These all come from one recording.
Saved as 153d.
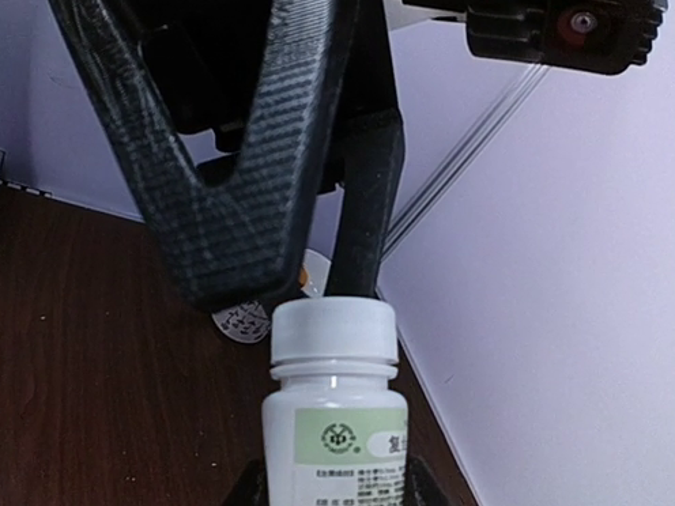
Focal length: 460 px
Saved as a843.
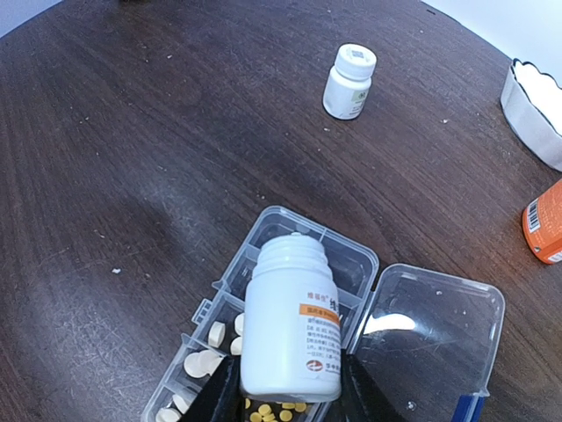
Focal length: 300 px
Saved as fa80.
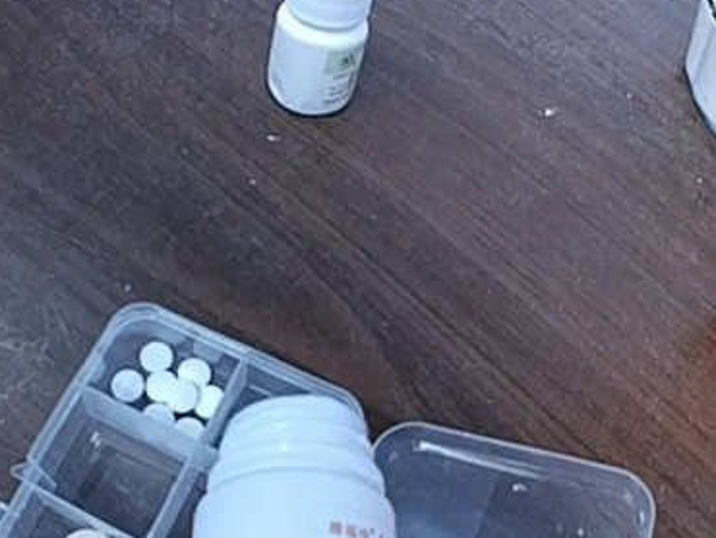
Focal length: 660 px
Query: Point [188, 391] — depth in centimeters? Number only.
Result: 15.3
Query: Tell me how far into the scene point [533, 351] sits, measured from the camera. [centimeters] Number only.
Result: 18.7
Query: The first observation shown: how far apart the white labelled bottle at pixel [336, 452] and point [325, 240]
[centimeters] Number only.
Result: 80.3
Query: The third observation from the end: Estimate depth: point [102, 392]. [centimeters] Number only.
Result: 42.8
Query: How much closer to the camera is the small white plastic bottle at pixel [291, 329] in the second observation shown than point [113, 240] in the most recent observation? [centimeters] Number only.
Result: 9.8
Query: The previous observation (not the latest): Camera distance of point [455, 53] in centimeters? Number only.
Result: 29.7
